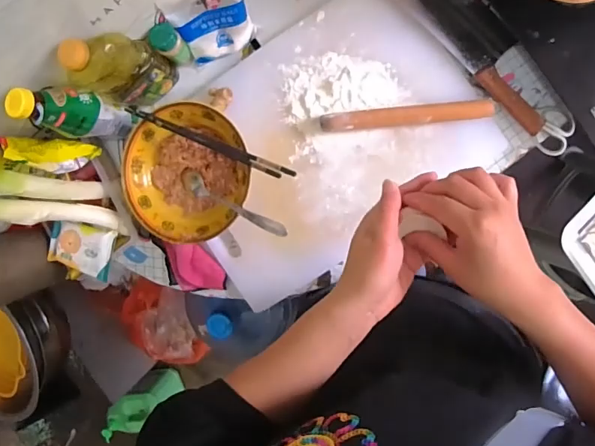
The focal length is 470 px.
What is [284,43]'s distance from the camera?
0.626 m

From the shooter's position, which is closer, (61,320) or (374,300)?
(374,300)

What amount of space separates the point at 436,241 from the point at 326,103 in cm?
31.5

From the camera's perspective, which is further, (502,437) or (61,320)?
(61,320)

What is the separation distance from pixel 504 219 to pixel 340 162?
321 millimetres

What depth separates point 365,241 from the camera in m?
0.364

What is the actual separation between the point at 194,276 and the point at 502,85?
0.522 m

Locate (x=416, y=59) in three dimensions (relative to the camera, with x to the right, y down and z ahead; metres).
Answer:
(0.164, -0.226, 0.600)

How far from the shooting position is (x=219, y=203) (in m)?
0.635

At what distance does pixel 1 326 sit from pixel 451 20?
1219mm

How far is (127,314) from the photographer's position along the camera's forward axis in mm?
1159

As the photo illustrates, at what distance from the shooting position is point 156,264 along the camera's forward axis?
0.720 m

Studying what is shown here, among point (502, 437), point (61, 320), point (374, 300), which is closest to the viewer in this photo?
point (502, 437)

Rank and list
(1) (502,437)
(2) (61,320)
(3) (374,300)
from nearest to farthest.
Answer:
(1) (502,437), (3) (374,300), (2) (61,320)

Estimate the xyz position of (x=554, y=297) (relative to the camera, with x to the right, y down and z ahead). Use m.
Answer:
(0.205, 0.066, 0.330)

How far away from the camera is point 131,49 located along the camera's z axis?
517 mm

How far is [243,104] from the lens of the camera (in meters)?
0.654

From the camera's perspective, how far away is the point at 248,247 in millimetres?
678

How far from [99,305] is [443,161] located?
1.055 metres

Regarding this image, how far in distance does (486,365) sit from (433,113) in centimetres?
34.6

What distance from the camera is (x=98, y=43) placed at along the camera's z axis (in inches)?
18.58

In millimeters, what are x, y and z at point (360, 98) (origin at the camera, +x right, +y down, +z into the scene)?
(85, -169, 611)
